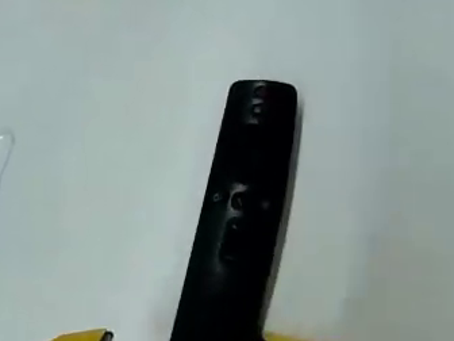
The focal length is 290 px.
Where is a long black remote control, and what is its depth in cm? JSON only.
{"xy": [216, 322], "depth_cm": 11.9}
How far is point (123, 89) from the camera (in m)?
0.189
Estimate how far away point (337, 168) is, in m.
0.130
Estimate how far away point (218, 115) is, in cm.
15.9
